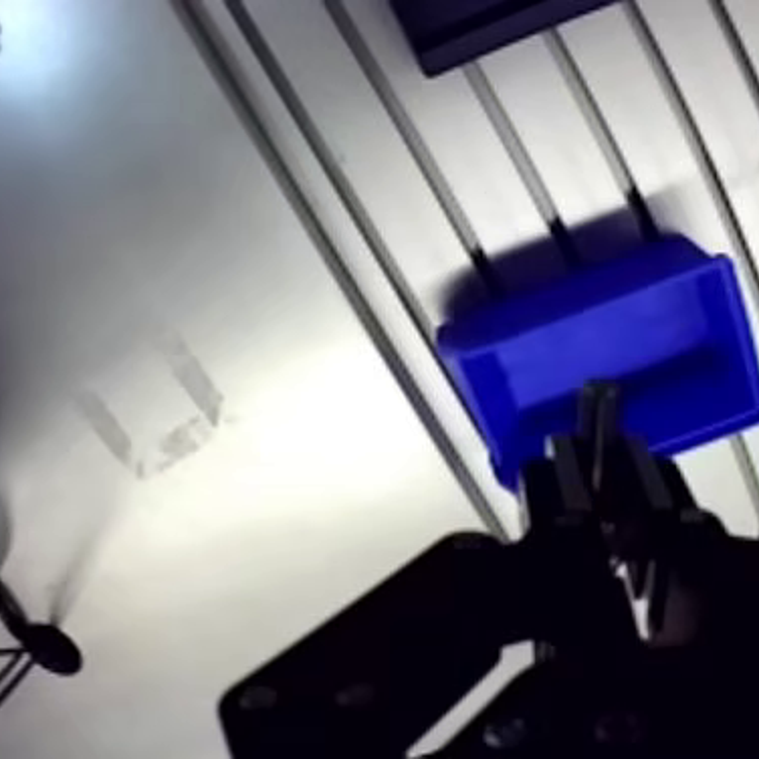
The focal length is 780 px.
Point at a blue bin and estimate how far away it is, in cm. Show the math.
Position in the image: (638, 326)
Opposite edges: (472, 415), (746, 319)
Apparent size = √((746 - 472)² + (415 - 319)²) = 290 px
True size ≈ 16.9 cm
Depth = focal length · true size / apparent size = 780 · 16.9 / 290 = 45.5 cm
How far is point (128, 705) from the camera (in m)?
0.603
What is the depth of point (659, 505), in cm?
14.3
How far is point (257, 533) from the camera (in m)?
0.526
